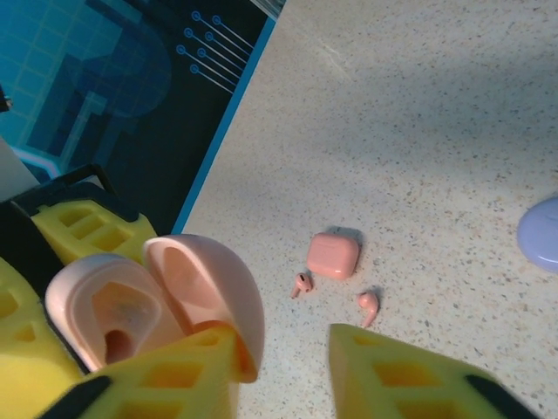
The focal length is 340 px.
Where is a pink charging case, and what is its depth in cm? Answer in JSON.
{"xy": [332, 257], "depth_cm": 34.0}
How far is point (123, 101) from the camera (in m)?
0.65
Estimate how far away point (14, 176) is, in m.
0.14
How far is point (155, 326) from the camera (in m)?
0.08
